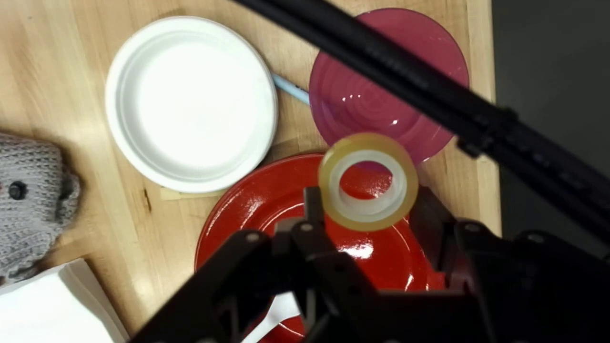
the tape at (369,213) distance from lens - 18 cm
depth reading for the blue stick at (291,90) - 32 cm
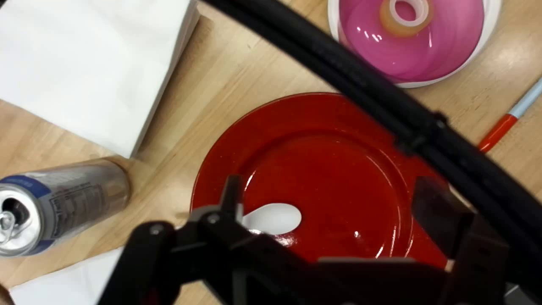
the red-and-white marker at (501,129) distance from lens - 31 cm
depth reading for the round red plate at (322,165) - 32 cm
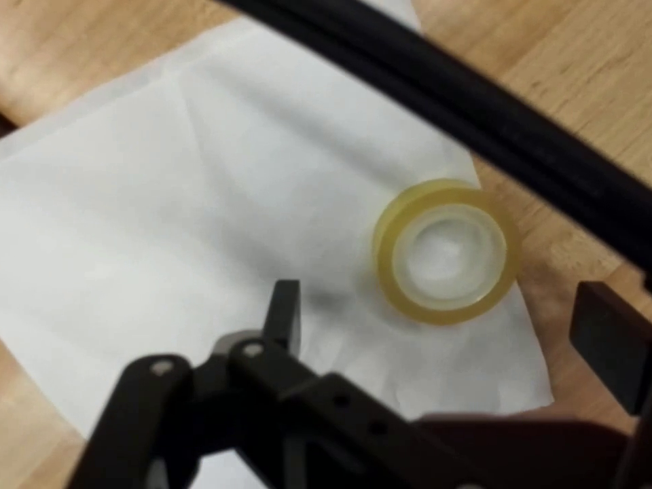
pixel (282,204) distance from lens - 16 cm
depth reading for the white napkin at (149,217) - 16 cm
